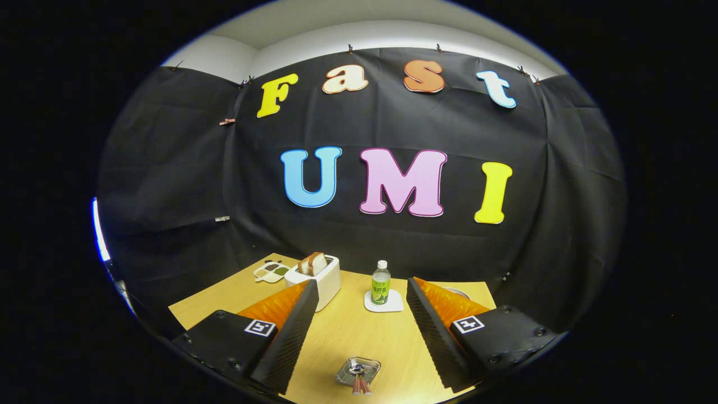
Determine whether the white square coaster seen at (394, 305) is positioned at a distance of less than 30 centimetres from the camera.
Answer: no
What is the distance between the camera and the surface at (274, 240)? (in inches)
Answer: 41.1 inches
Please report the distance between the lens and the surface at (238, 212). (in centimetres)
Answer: 103.6 centimetres
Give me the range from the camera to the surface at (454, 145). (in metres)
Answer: 0.673 metres
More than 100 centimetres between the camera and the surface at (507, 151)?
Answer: no
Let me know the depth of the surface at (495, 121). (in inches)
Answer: 23.3 inches
